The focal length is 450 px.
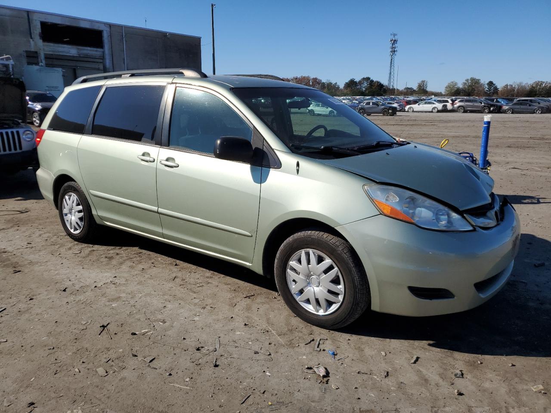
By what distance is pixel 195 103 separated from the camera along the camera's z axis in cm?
394

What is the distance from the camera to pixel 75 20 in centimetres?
4284

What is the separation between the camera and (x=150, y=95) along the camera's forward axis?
4258 millimetres

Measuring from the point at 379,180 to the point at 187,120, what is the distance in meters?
1.84

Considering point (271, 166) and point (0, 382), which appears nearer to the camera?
point (0, 382)

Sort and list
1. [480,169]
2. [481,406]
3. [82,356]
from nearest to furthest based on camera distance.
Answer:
[481,406] → [82,356] → [480,169]

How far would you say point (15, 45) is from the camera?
3891 centimetres

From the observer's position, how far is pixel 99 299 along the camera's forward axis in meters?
3.76

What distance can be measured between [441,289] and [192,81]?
8.84 ft

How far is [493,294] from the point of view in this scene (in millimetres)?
3119

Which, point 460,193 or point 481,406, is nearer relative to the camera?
point 481,406

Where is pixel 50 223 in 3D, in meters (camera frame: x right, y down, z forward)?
(-3.02, 0.23, 6.00)

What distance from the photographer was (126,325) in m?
3.33

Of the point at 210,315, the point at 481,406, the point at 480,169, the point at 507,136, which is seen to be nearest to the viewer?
the point at 481,406

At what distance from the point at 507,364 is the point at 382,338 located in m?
0.80

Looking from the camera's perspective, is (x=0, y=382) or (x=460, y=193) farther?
(x=460, y=193)

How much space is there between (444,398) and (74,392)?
6.95 feet

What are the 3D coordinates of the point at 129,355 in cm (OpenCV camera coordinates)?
(-96, 98, 295)

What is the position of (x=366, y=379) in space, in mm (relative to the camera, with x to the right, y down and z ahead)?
(551, 1046, 2715)

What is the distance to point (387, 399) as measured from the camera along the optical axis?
253 centimetres

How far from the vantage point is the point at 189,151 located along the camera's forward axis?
387cm

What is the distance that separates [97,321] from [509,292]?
3405 mm

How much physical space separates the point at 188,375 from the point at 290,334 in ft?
2.64
